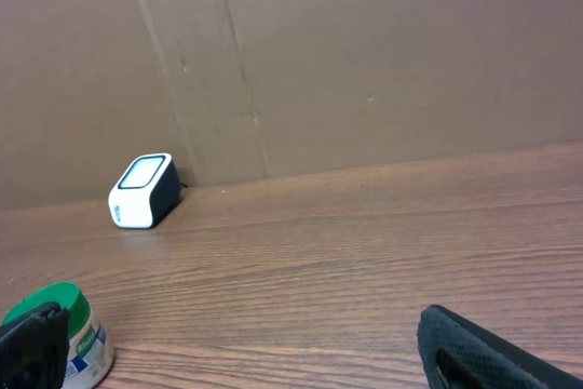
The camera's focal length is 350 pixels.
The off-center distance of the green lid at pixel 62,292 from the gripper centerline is 173 mm to the left.
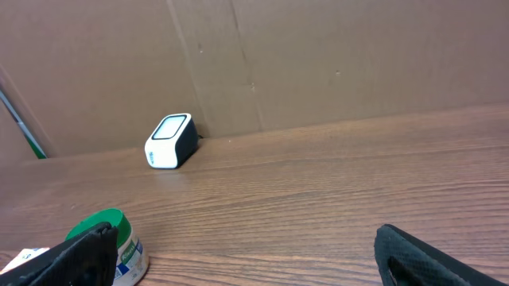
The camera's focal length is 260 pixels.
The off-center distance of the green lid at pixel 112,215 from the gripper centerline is 172 mm to the left.
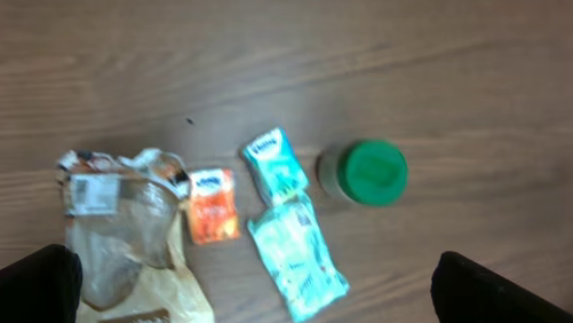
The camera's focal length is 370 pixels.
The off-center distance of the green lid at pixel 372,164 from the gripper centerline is 116 mm to the right.
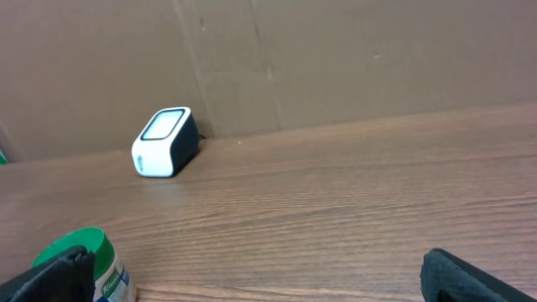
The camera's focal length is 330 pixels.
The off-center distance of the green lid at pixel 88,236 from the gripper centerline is 173 mm to the left.
